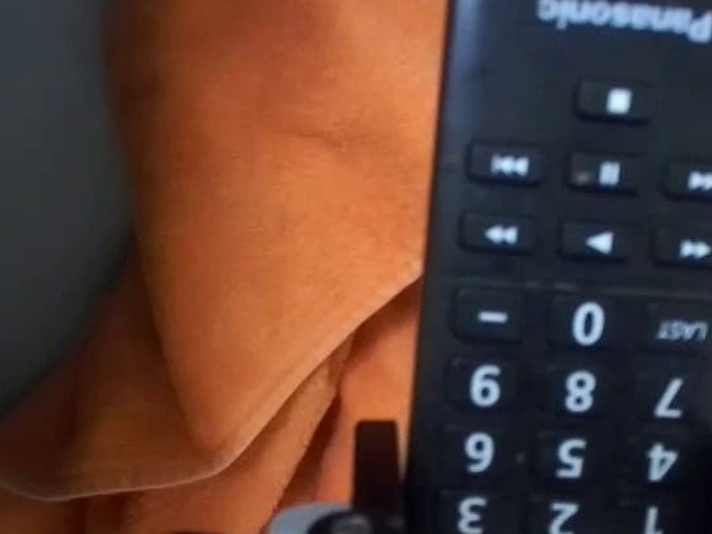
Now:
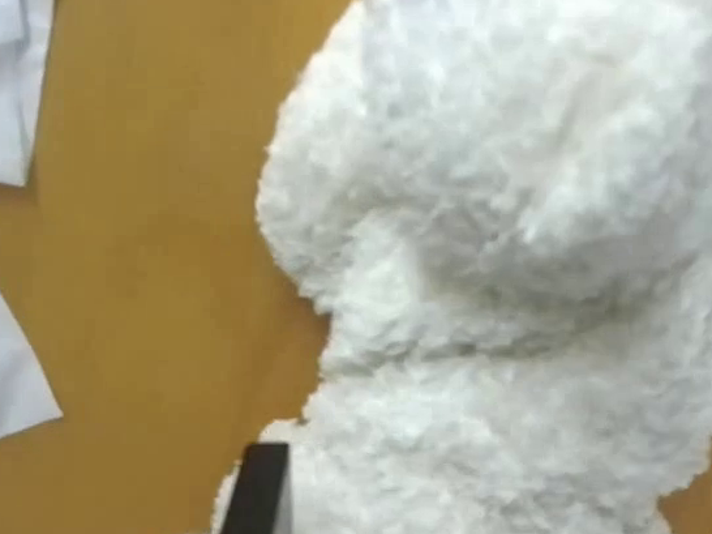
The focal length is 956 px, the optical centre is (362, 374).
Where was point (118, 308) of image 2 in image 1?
out of view
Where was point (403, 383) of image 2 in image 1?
out of view
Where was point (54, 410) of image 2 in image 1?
out of view
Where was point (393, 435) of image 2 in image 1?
out of view
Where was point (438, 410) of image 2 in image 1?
out of view
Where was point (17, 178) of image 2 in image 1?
out of view
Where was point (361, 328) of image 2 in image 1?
out of view
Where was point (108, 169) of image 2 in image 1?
out of view
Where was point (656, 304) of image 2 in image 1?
out of view
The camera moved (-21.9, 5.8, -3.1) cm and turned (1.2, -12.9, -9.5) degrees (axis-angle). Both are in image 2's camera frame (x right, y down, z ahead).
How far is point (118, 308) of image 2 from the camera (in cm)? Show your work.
In image 1: out of view, so can't triangulate
Depth by eye ≈ 21.6 cm
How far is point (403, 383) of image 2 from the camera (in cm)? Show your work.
In image 1: out of view, so can't triangulate
Depth by eye ≈ 16.8 cm
